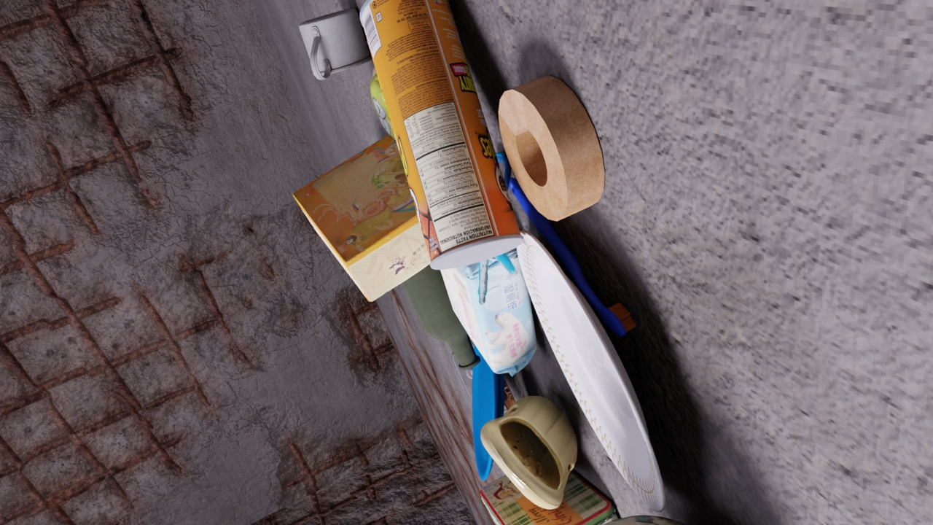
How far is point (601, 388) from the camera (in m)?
0.534
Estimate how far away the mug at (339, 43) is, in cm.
88.6
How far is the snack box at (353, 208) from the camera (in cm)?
78.1
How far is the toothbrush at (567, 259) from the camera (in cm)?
52.7
